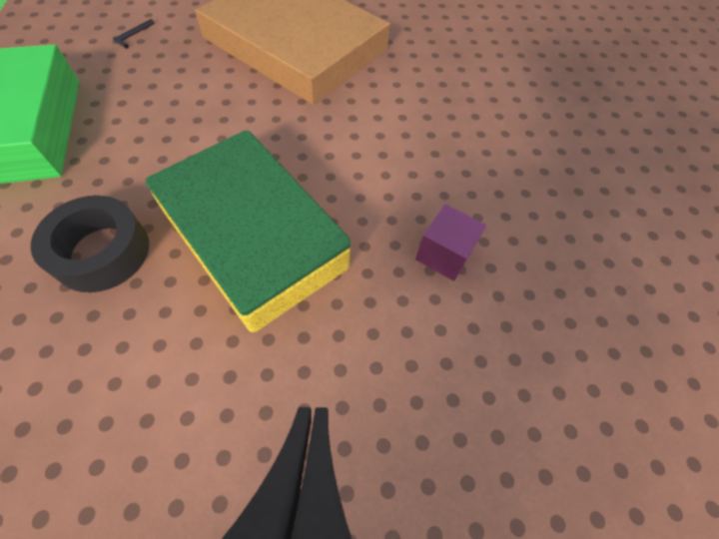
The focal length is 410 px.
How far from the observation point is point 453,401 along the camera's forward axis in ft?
0.647

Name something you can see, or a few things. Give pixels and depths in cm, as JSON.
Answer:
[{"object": "box", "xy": [297, 40], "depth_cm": 29.4}, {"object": "sponge", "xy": [252, 227], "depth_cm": 20.6}, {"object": "block", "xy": [449, 242], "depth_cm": 21.1}, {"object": "hex key", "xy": [132, 32], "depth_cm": 32.1}]

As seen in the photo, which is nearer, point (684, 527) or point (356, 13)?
point (684, 527)

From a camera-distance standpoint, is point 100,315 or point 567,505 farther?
point 100,315

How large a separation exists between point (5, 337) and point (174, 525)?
127 millimetres

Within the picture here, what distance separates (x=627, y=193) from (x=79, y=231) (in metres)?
0.337

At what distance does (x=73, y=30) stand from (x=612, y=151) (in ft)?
1.381

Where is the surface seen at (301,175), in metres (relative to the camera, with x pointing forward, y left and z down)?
(0.262, 0.038, -0.061)

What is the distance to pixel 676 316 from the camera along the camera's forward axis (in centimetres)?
22.5

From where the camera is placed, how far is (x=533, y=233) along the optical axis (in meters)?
0.248

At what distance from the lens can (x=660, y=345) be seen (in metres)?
0.216

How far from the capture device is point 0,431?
181 mm

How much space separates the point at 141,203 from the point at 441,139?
200 millimetres

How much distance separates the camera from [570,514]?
176 mm

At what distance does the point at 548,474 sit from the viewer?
0.184 meters

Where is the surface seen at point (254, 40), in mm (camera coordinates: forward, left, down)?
(291, 76, -164)

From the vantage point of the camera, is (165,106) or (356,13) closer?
(165,106)

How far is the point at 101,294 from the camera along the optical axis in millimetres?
215
